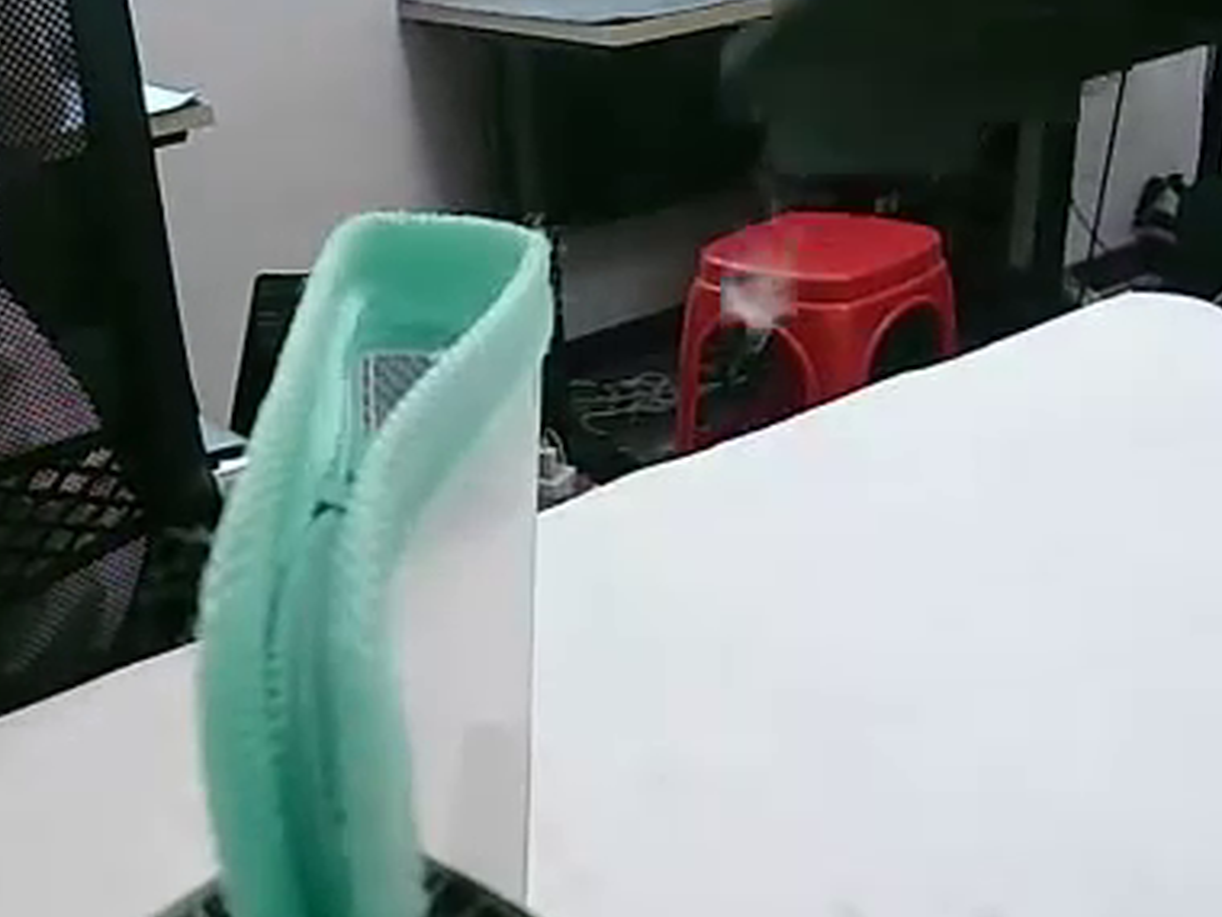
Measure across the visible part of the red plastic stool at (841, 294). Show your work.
Real span ≈ 35.7 cm
Edges: (681, 353), (944, 258)
Span in the image = sqrt((944 - 681)^2 + (353 - 258)^2) = 280 px
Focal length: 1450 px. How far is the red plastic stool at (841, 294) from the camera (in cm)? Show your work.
Distance from the camera = focal length * real span / span in the image = 1450 * 35.7 / 280 = 184.9 cm
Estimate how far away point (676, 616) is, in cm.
49.4
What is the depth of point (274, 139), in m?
2.234
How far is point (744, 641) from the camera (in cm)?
47.5
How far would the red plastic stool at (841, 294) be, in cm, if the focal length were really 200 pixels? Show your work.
Distance from the camera = focal length * real span / span in the image = 200 * 35.7 / 280 = 25.5 cm
